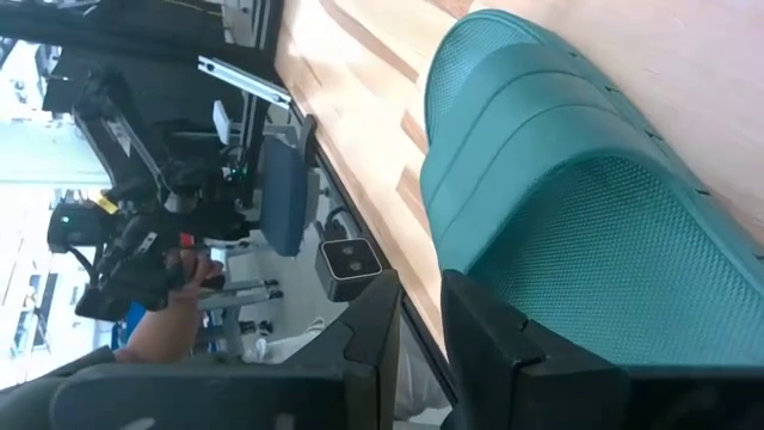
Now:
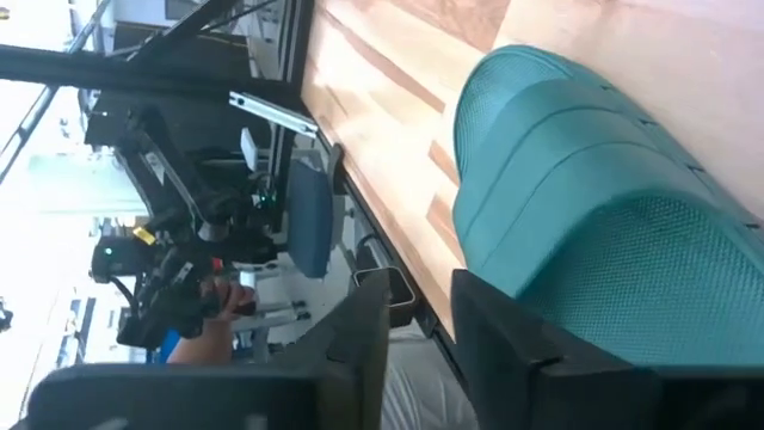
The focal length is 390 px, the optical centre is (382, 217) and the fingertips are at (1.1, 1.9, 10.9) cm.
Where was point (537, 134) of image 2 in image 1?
[503, 96]
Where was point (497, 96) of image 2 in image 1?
[467, 60]
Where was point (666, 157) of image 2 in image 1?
[626, 121]
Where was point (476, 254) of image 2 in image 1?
[440, 219]
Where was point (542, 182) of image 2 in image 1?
[505, 144]
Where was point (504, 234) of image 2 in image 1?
[468, 197]
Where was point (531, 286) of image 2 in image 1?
[492, 246]
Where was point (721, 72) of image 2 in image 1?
[685, 41]
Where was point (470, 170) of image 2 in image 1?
[438, 134]
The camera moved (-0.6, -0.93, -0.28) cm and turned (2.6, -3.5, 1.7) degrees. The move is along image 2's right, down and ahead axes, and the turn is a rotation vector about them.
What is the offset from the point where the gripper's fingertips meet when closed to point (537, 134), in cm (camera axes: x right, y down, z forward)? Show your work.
In image 1: (503, 96)
Lens distortion: small
Corrected for the turn = (503, 96) rotated by (-2.6, 3.5, -1.7) degrees = (524, 109)
Parallax in y = 109 − 134 = -25 px
Pixels from centre = 109 − 217 = -108 px
Depth = (focal length × move down − pixels from centre × move ahead) ÷ parallax = (390 × (-0.93) − (-108) × (-0.28)) ÷ (-25) = (-362.7 − 30.24) ÷ (-25) = -392.94 ÷ (-25) = 15.7 cm
Right of the camera = (x − centre x) × depth ÷ focal length = (537 − 382) × 15.7 ÷ 390 = 6.2 cm
Down from the camera = (y − centre y) × depth ÷ focal length = (134 − 217) × 15.7 ÷ 390 = -3.3 cm
From the fingertips = (right, down, depth) − fingertips = (6.2, -3.3, 15.7) − (1.1, 1.9, 10.9) = (5.1, -5.2, 4.8) cm
Between the fingers? no
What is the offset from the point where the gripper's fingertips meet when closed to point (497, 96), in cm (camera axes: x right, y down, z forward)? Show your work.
In image 1: (467, 60)
Lens distortion: small
Corrected for the turn = (467, 60) rotated by (-2.6, 3.5, -1.7) degrees = (486, 75)
Parallax in y = 75 − 96 = -21 px
Pixels from centre = 75 − 217 = -142 px
Depth = (focal length × move down − pixels from centre × move ahead) ÷ parallax = (390 × (-0.93) − (-142) × (-0.28)) ÷ (-21) = (-362.7 − 39.76) ÷ (-21) = -402.46 ÷ (-21) = 19.2 cm
Right of the camera = (x − centre x) × depth ÷ focal length = (497 − 382) × 19.2 ÷ 390 = 5.7 cm
Down from the camera = (y − centre y) × depth ÷ focal length = (96 − 217) × 19.2 ÷ 390 = -6.0 cm
From the fingertips = (right, down, depth) − fingertips = (5.7, -6.0, 19.2) − (1.1, 1.9, 10.9) = (4.6, -7.9, 8.3) cm
Between the fingers? no
